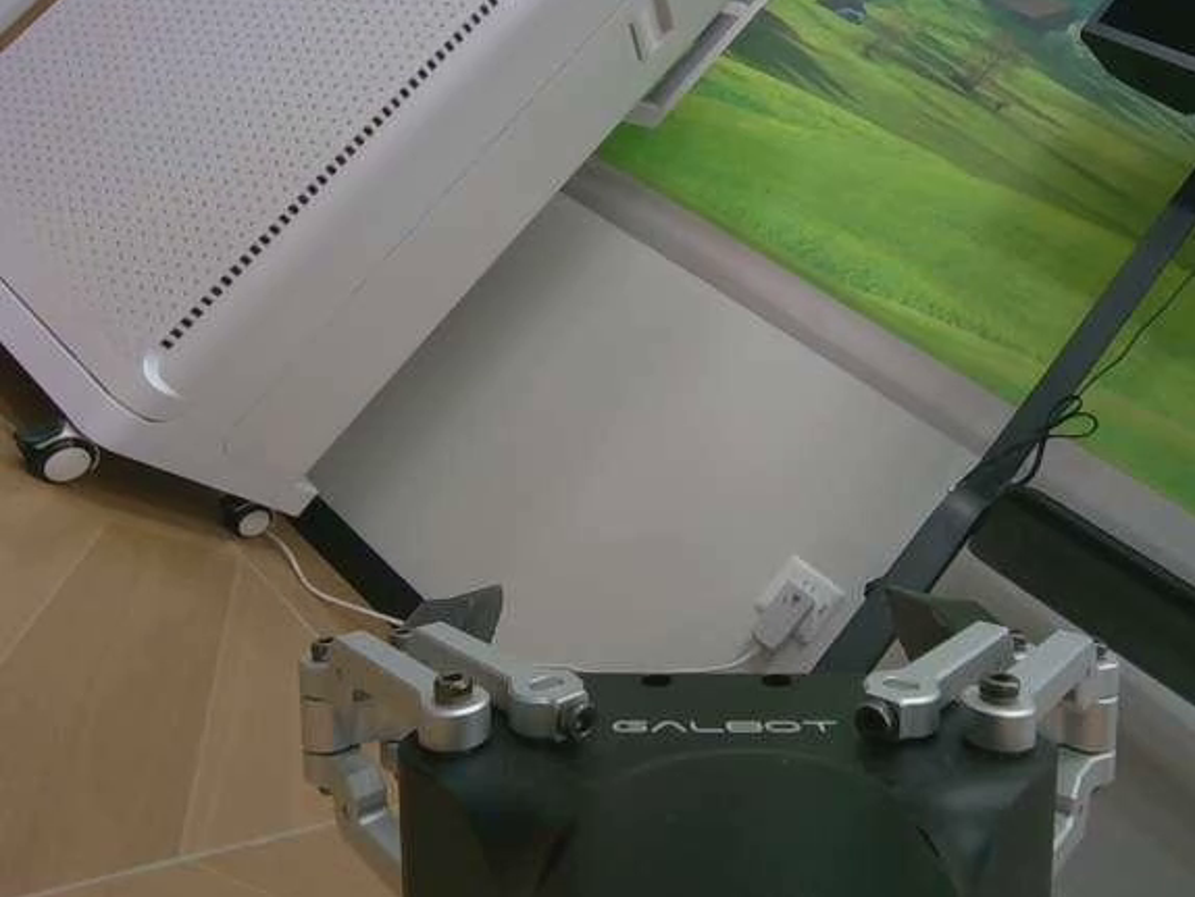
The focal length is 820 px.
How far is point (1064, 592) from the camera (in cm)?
88.3
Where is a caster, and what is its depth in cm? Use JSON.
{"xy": [57, 452], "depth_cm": 76.4}
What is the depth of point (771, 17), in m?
1.394
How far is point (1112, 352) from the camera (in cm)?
109.7
